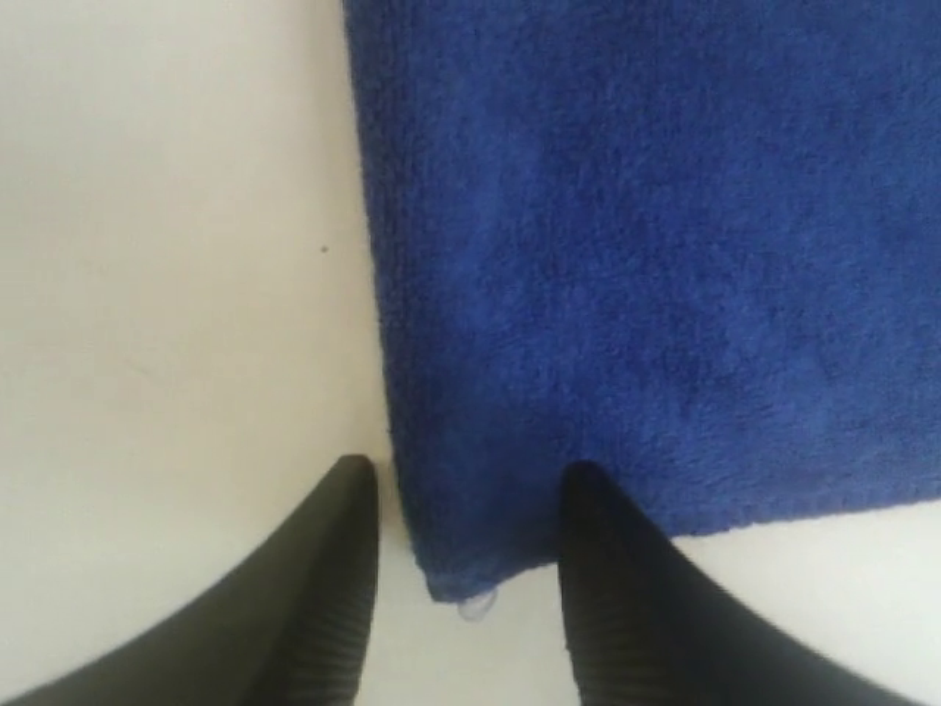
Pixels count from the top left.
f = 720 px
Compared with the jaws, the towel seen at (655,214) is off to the right.
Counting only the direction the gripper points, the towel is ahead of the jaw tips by 2.3cm.
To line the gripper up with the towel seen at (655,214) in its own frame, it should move 3.3cm right and 4.5cm up.
